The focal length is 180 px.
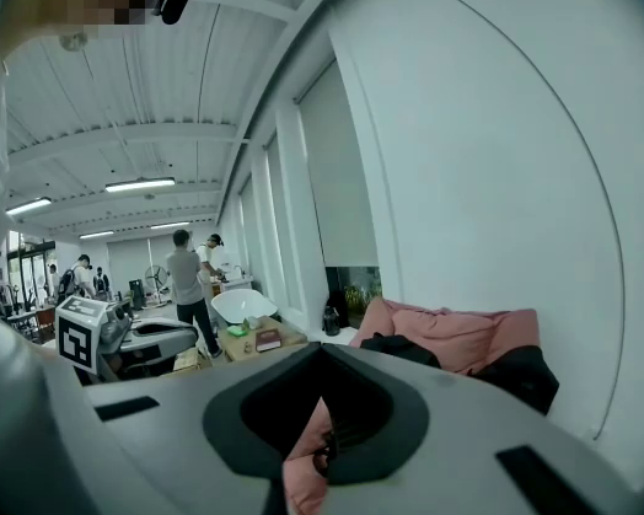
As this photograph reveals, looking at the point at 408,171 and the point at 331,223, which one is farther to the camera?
the point at 331,223

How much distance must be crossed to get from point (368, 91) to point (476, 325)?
111.6 centimetres

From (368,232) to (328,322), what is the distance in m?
0.834

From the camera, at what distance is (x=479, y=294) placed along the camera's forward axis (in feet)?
1.713

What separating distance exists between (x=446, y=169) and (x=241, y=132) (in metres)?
2.599

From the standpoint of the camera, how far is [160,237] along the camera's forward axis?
170.71 inches

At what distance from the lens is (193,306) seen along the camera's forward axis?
7.076 ft

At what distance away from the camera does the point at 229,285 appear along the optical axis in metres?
3.179

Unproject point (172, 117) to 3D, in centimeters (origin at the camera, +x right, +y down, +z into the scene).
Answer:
(-194.1, -181.7, 164.1)

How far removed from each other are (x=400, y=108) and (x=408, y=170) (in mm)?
284

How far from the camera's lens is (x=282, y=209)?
7.350 ft

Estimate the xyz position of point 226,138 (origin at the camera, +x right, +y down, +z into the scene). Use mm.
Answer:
(-1354, -1694, 2182)

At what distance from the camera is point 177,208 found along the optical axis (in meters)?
4.251

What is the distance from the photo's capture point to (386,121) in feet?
2.275

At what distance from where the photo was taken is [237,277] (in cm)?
371.1

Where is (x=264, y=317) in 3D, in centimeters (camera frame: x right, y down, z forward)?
(-59.1, 62.7, 182.5)

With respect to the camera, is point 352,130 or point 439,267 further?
point 352,130

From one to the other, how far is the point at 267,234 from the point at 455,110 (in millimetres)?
2343

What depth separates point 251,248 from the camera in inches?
146.28

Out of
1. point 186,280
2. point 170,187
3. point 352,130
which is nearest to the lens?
point 352,130

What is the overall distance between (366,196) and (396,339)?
0.924 meters

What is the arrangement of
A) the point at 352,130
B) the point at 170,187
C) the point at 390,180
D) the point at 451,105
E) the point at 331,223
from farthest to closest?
the point at 170,187 > the point at 331,223 > the point at 352,130 > the point at 390,180 > the point at 451,105

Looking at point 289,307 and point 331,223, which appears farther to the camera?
point 289,307
